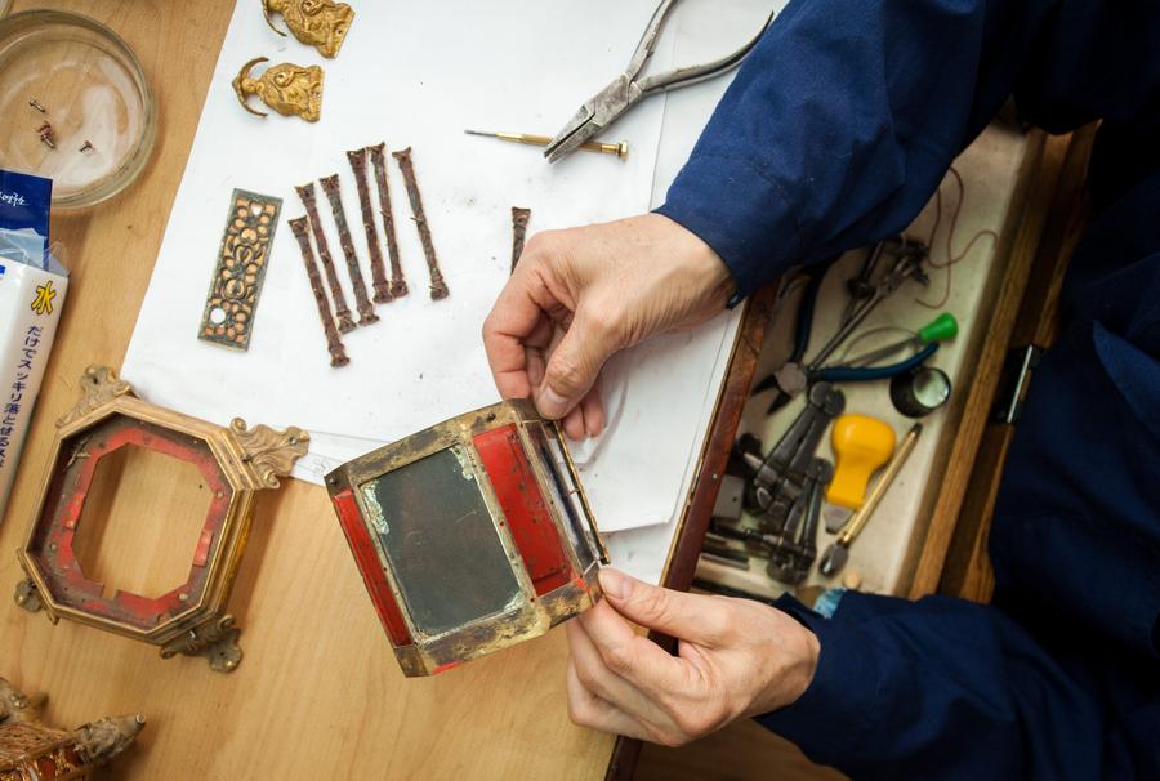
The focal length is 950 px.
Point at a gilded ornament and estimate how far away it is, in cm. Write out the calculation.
Location: (282, 89)
Opposite edges: (233, 80), (321, 96)
Apparent size = √((321 - 233)² + (96 - 80)²) = 89 px
Actual size ≈ 4.5 cm
Distance = focal length × actual size / apparent size = 950 × 4.5 / 89 = 48.0 cm
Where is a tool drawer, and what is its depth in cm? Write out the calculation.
Location: (895, 391)
Opposite edges: (767, 596), (1045, 139)
Apparent size = √((1045 - 767)² + (596 - 139)²) = 535 px
Actual size ≈ 34.2 cm
Distance = focal length × actual size / apparent size = 950 × 34.2 / 535 = 60.7 cm
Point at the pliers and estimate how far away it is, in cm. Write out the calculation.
Location: (841, 373)
Opposite edges: (767, 411), (923, 255)
Apparent size = √((923 - 767)² + (411 - 255)²) = 221 px
Actual size ≈ 13.9 cm
Distance = focal length × actual size / apparent size = 950 × 13.9 / 221 = 59.8 cm
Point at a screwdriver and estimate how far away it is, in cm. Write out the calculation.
Location: (548, 141)
Opposite edges: (464, 132), (627, 151)
Apparent size = √((627 - 464)² + (151 - 132)²) = 164 px
Actual size ≈ 8.1 cm
Distance = focal length × actual size / apparent size = 950 × 8.1 / 164 = 46.9 cm
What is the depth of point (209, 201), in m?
0.48
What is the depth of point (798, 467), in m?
0.60
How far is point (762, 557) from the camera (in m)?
0.61
